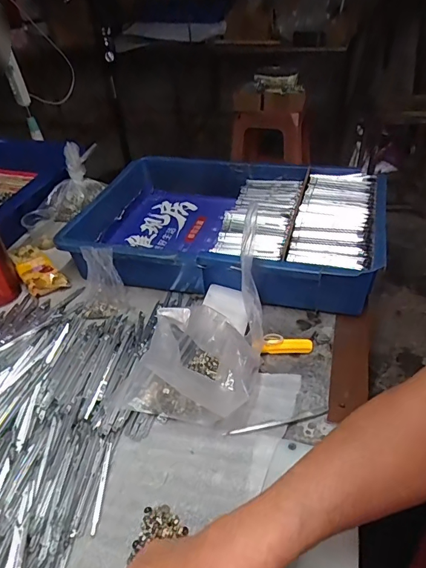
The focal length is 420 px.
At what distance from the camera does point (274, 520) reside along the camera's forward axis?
25.6 centimetres

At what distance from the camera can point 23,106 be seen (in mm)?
1769

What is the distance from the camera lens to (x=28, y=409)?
1.418 feet

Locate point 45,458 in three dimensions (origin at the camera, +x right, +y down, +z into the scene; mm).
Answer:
(-152, 158, 383)

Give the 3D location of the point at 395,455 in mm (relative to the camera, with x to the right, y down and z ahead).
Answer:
(117, 110, 269)

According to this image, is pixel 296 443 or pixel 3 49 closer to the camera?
pixel 296 443

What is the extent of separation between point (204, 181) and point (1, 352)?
1.424ft

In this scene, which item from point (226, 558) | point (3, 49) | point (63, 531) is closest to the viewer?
point (226, 558)

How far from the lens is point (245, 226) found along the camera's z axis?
16.57 inches

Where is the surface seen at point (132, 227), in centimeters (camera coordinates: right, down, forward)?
(-13.5, -9.4, 70.8)

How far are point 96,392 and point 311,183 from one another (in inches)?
17.03

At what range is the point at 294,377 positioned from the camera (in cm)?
45.7

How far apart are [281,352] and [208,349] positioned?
0.086m

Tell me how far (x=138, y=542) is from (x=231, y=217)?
1.370 feet

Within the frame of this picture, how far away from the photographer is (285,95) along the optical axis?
4.832 feet

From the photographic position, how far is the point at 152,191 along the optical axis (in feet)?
2.575

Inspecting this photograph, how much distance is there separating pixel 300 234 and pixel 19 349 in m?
0.375

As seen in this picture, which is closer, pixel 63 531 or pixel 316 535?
pixel 316 535

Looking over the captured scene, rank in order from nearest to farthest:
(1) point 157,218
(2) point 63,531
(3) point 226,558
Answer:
1. (3) point 226,558
2. (2) point 63,531
3. (1) point 157,218

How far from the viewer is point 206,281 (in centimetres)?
54.9

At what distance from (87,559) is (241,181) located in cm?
57.4

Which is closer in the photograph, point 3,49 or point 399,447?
point 399,447

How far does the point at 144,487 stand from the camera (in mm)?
375
